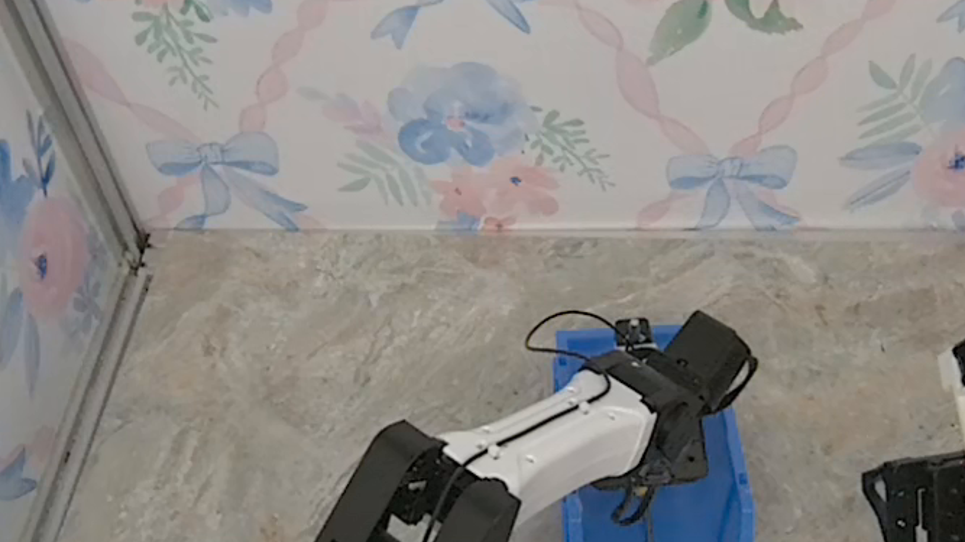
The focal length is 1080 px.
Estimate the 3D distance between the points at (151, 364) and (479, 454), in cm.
63.0
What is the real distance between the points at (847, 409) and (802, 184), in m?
0.279
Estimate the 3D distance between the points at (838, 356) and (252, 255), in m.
0.653
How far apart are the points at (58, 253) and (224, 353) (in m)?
0.205
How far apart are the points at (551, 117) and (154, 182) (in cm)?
45.4
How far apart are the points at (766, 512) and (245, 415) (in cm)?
51.9
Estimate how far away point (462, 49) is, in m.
1.073
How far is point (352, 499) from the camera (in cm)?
60.7
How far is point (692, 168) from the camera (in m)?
1.190
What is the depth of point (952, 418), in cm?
107.5
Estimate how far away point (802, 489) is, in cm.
102.2
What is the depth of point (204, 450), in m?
1.046
